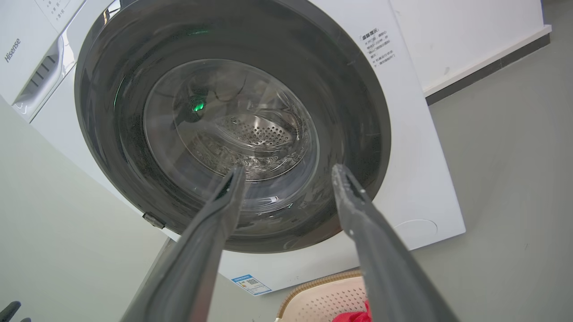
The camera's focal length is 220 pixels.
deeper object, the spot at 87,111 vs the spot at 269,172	spot at 269,172
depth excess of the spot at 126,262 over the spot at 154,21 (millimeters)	925
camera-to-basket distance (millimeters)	493
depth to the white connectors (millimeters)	white connectors not visible
